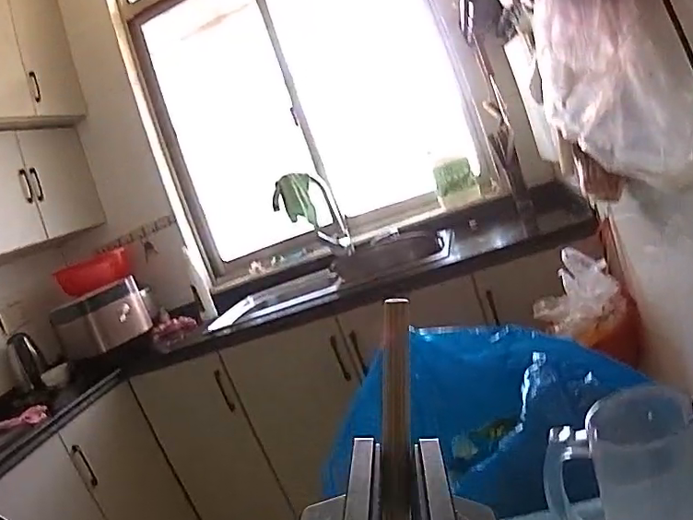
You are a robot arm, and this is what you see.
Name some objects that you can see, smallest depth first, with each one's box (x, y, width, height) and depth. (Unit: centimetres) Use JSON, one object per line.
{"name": "blue plastic bag", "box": [322, 326, 326, 192], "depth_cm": 77.8}
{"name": "white plastic bag", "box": [534, 247, 90, 91], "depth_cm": 109.2}
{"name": "silver rice cooker", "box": [50, 277, 106, 84], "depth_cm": 154.1}
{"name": "stainless steel sink", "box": [333, 230, 119, 55], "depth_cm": 156.1}
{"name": "black electric kettle", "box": [6, 331, 41, 60], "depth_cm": 165.9}
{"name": "stainless steel sink", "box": [206, 269, 134, 63], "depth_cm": 173.8}

